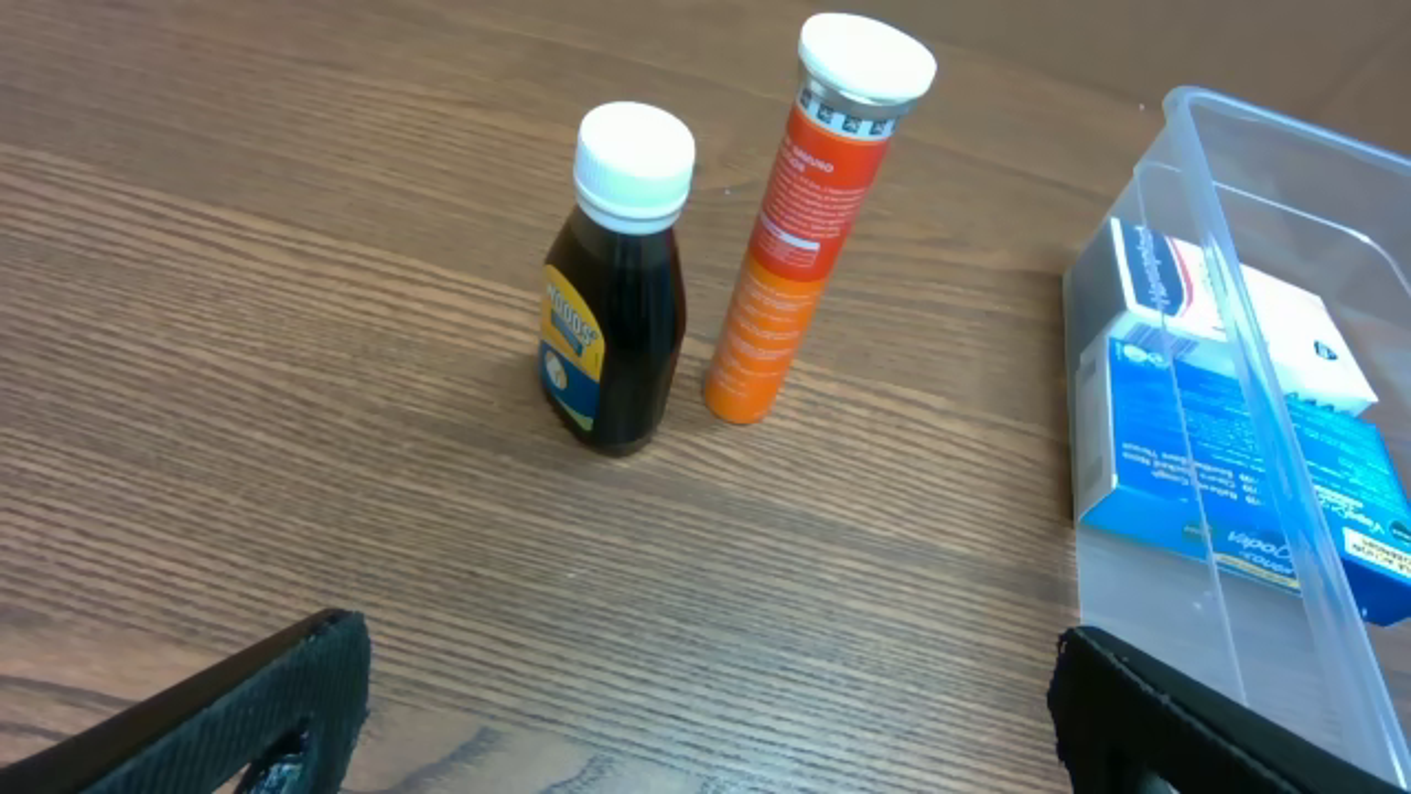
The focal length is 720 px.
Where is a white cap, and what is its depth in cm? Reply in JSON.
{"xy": [633, 164], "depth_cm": 17.2}
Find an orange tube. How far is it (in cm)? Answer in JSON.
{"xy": [805, 221], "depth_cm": 19.9}
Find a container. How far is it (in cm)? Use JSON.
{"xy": [1323, 640], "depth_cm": 16.0}
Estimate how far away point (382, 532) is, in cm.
21.8
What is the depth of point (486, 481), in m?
0.235
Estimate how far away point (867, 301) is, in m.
0.333
